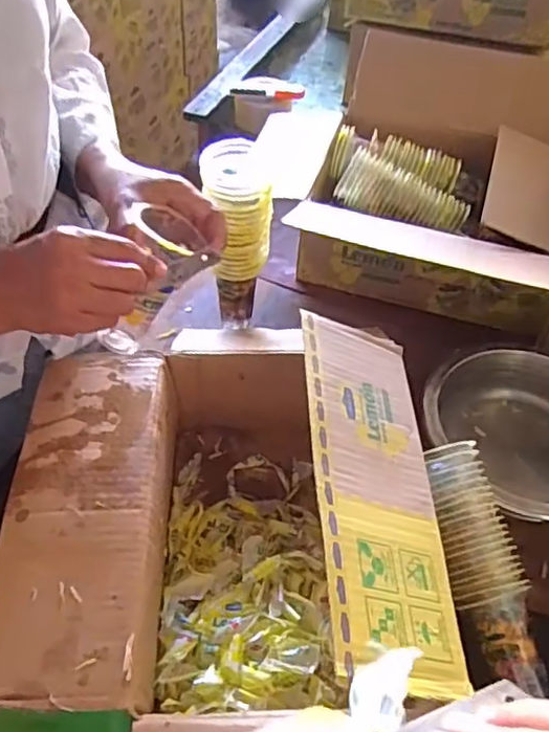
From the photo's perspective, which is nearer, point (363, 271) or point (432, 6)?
point (363, 271)

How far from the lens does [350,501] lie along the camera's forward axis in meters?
0.493

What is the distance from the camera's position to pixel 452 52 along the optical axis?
95.6cm

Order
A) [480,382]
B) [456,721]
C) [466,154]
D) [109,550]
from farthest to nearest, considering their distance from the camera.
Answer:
[466,154] → [480,382] → [109,550] → [456,721]

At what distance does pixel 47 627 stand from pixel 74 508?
96 millimetres

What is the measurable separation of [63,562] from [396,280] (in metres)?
0.566

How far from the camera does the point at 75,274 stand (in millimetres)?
445

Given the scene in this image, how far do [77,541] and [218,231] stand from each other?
0.917ft

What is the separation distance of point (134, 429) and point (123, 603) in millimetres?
161

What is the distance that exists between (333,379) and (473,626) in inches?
9.81

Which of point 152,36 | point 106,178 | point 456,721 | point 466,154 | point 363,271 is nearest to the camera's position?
point 456,721

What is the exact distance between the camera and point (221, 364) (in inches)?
25.55

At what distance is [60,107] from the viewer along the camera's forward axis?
24.24 inches

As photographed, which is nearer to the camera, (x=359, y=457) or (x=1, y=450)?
(x=359, y=457)

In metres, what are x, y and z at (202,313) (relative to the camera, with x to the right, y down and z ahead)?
(-0.098, -0.070, 0.882)

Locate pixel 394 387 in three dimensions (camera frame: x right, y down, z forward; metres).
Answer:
(0.112, 0.021, 0.608)

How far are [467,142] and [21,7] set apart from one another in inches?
26.95

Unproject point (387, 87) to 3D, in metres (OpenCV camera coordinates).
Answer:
(0.166, -0.412, 0.994)

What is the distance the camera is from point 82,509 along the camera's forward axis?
519 mm

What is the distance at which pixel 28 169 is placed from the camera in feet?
1.702

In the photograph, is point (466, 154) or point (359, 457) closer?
point (359, 457)

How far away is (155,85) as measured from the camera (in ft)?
5.973

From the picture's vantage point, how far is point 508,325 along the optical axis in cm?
85.7
